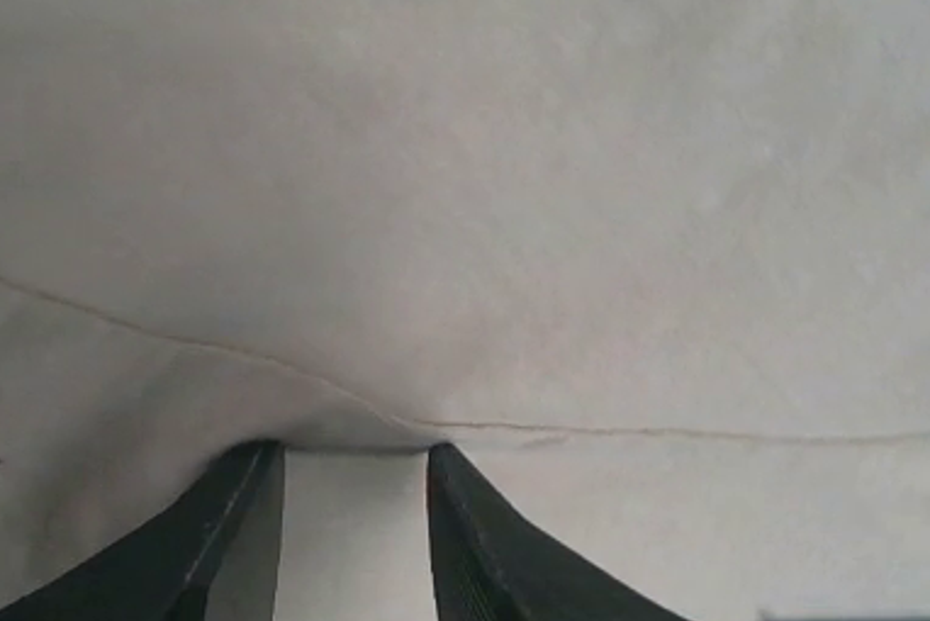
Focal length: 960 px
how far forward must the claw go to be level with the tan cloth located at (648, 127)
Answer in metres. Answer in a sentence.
Moving straight along its axis, the tool tip reaches the level of the tan cloth located at (648, 127) after 0.033 m.
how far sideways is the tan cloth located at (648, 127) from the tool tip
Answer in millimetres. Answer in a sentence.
Measured left/right from the fingertips, the tan cloth located at (648, 127) sits 44 mm to the right.
